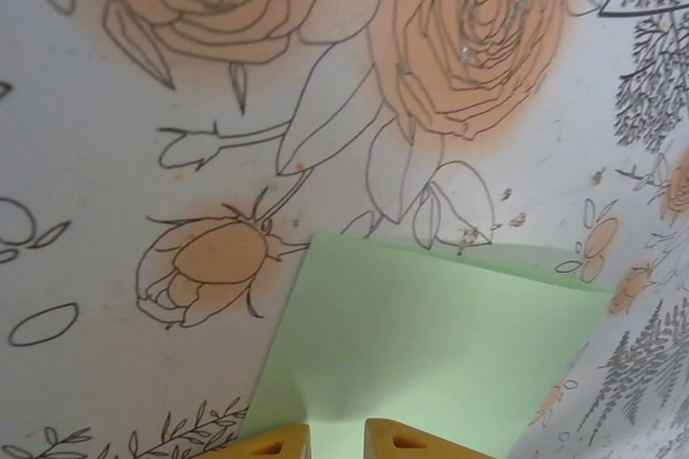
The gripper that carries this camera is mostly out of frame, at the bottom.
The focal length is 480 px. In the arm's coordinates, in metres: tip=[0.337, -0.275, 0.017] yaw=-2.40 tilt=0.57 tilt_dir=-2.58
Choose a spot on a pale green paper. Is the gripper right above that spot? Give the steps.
Pale green paper: pixel (451, 346)
Spot straight below the gripper: (323, 426)
Offset right in the picture ≈ 0.033 m
Offset up in the picture ≈ 0.006 m
Picture right, in the arm's axes = (cos(yaw), sin(yaw)) = (cos(-2.40), sin(-2.40)) = (-0.737, -0.675)
Picture up, in the arm's axes = (-sin(yaw), cos(yaw)) = (0.675, -0.737)
Move = offset right * picture right + offset up * picture up = 0.033 * (-0.737, -0.675) + 0.006 * (0.675, -0.737) = (-0.020, -0.027) m
Goal = tip + move = (0.337, -0.275) + (-0.020, -0.027) = (0.317, -0.302) m
Length of the move = sqrt((-0.020)^2 + (-0.027)^2) = 0.034 m
Lined up (within 0.02 m)? 0.034 >= 0.02, so no
